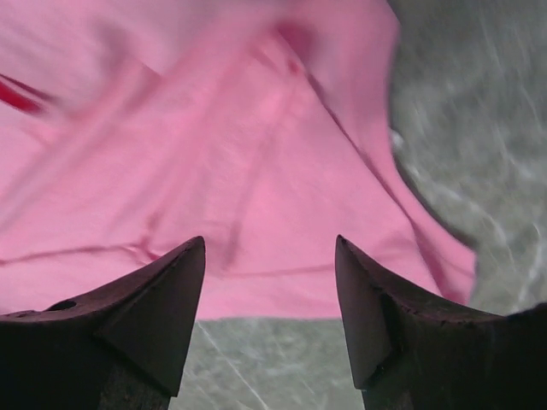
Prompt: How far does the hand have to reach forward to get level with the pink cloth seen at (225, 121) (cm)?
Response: 8.8 centimetres.

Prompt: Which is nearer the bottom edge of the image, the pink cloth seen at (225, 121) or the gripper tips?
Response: The gripper tips.

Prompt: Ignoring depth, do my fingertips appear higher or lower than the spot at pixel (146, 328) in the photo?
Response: Higher.

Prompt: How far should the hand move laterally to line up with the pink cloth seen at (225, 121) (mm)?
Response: Left 29 millimetres.

